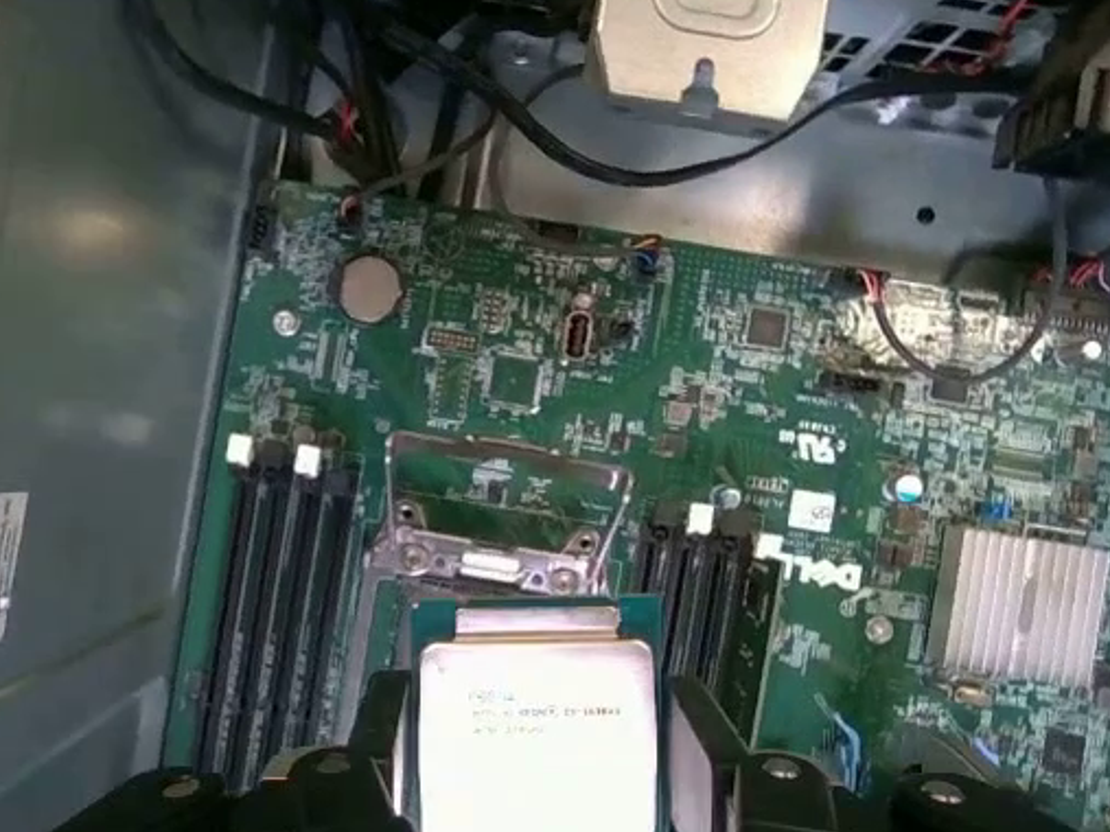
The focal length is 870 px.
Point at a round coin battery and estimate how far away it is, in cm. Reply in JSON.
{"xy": [368, 290], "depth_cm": 26.3}
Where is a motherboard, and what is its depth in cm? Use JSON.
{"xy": [758, 347], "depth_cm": 26.4}
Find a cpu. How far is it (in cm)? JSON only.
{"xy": [539, 747], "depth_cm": 13.9}
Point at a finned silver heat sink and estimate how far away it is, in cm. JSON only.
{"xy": [1025, 603], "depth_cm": 25.2}
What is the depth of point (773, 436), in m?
0.264
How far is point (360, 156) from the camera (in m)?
0.258
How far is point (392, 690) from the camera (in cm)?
13.8
